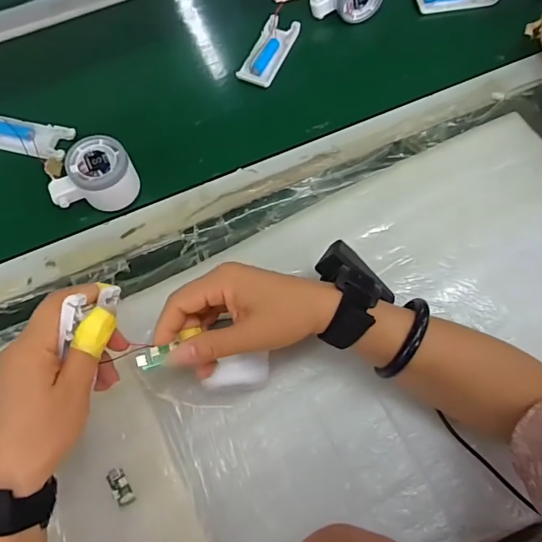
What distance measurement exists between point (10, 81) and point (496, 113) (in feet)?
1.840

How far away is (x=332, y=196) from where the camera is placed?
0.453 metres

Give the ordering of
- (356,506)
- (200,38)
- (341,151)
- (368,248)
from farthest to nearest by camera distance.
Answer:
(200,38) → (341,151) → (368,248) → (356,506)

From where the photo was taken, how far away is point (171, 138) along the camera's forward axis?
505 millimetres

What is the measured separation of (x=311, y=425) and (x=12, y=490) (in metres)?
0.223

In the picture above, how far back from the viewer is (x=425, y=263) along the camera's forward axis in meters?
0.428

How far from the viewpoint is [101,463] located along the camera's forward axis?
0.357 m

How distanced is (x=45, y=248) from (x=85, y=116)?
0.540 feet

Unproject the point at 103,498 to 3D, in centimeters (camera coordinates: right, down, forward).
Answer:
(-13.7, 18.6, 34.8)

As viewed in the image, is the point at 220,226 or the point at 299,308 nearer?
the point at 299,308

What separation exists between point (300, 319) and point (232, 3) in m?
0.469

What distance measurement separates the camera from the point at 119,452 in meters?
0.362

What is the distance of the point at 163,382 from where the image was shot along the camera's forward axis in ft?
1.275

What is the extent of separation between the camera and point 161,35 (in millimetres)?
549

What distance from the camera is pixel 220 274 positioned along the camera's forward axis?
30.5 cm

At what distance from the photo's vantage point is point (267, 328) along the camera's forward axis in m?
0.306

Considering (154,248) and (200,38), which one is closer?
(154,248)

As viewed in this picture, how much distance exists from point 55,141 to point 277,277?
0.337m

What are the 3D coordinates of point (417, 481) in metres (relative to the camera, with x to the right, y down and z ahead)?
(0.124, 0.179, 0.355)

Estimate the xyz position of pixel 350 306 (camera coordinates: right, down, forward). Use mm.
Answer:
(57, 25, 311)

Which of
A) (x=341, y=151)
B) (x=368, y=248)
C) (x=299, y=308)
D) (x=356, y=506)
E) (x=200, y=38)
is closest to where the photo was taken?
(x=299, y=308)

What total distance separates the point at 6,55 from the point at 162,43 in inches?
7.42

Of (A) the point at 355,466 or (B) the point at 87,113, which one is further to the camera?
(B) the point at 87,113
